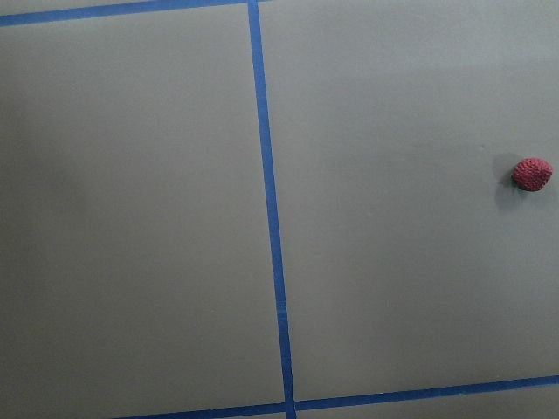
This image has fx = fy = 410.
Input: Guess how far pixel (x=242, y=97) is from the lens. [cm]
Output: about 37.8 cm
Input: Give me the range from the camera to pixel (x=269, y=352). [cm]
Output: about 39.1 cm
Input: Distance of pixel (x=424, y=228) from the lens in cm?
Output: about 38.7 cm
